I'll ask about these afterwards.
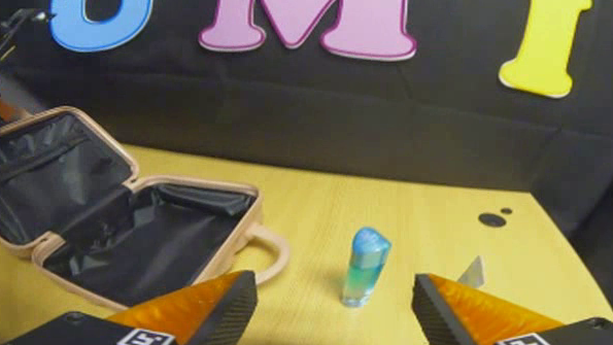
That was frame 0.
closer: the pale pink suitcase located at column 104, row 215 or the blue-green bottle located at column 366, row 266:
The blue-green bottle
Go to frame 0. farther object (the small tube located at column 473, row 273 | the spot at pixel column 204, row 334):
The small tube located at column 473, row 273
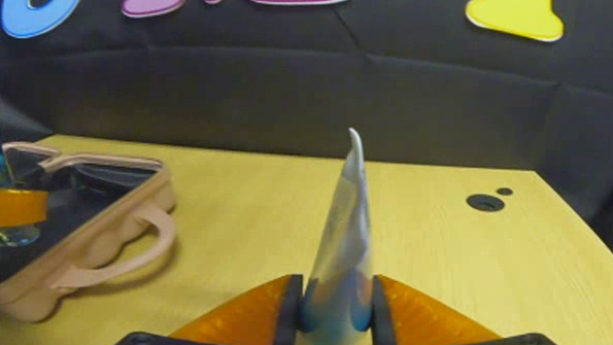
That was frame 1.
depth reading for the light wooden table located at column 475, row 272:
28 cm
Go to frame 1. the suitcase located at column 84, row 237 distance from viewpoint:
25 cm
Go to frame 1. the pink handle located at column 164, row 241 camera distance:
27 cm
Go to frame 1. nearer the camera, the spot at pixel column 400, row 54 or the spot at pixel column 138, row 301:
The spot at pixel column 138, row 301
